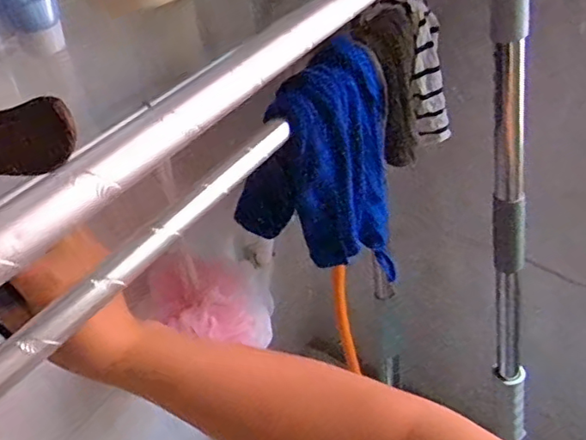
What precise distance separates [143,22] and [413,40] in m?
0.246

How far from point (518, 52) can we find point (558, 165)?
1.201 ft

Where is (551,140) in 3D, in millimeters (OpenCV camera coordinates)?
(338, -104, 740)

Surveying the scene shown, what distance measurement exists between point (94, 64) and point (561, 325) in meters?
0.674

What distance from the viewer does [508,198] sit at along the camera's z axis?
52.6 centimetres

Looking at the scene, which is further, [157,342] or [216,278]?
[216,278]

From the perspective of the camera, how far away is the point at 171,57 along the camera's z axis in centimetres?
39.2

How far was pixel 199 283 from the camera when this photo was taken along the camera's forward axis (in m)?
0.512

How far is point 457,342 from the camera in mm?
928

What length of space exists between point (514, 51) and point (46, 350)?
40.0 cm

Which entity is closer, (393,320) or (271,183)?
(271,183)

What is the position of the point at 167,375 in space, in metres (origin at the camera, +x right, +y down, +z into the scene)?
(-0.082, 0.102, 0.369)

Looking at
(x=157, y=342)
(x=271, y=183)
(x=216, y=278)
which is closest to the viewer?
(x=157, y=342)

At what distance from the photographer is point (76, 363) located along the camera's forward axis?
354mm

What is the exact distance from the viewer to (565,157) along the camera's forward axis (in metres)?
0.743

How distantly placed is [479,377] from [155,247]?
780 mm

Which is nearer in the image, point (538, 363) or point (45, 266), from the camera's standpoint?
point (45, 266)

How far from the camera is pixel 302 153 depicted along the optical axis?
0.434 metres

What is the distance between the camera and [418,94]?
534 millimetres

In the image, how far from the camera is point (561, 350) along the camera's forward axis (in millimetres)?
783

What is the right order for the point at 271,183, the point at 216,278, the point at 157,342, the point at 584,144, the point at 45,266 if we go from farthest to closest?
the point at 584,144 → the point at 216,278 → the point at 271,183 → the point at 157,342 → the point at 45,266

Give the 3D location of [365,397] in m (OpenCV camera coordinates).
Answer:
(0.047, 0.115, 0.366)

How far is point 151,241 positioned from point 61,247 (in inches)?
2.85
